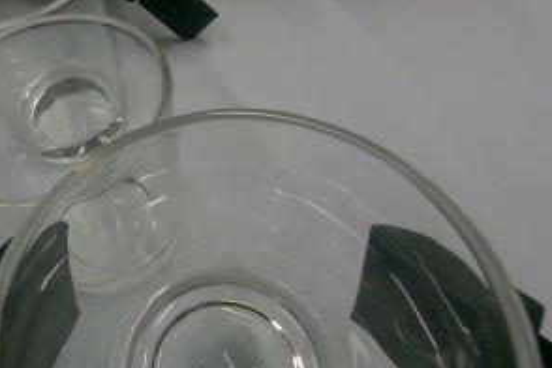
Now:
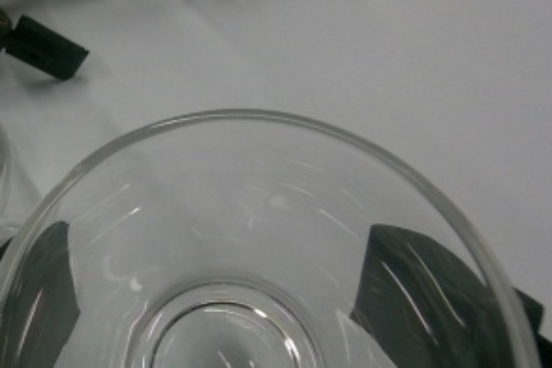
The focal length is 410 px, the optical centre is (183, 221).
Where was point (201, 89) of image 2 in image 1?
[323, 71]
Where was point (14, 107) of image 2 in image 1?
[133, 59]
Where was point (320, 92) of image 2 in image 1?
[450, 95]
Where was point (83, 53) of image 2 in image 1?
[212, 15]
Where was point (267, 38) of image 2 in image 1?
[400, 31]
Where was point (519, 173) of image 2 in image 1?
out of view
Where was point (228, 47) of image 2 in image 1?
[357, 35]
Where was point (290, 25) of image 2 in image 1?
[427, 22]
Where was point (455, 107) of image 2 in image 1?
out of view
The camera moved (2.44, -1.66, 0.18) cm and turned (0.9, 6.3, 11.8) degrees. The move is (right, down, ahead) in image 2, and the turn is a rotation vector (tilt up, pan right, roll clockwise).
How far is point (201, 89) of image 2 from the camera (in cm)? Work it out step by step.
Same point in image 1: (323, 71)
Lens distortion: small
Corrected for the turn = (323, 71) rotated by (-0.9, -6.3, -11.8) degrees = (242, 62)
Disparity in x = 242 − 201 = 41 px
Pixels from centre = 242 − 183 = 59 px
Depth = (focal length × move right − pixels from centre × move ahead) / disparity = (410 × 2.44 − 59 × 0.18) / 41 = (1000.4 − 10.62) / 41 = 989.78 / 41 = 24.1 cm
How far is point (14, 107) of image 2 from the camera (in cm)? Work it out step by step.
Same point in image 1: (133, 59)
Lens distortion: small
Corrected for the turn = (133, 59) rotated by (-0.9, -6.3, -11.8) degrees = (55, 81)
Disparity in x = 55 − 14 = 41 px
Pixels from centre = 55 − 183 = -128 px
Depth = (focal length × move right − pixels from centre × move ahead) / disparity = (410 × 2.44 − (-128) × 0.18) / 41 = (1000.4 − (-23.04)) / 41 = 1023.44 / 41 = 25.0 cm
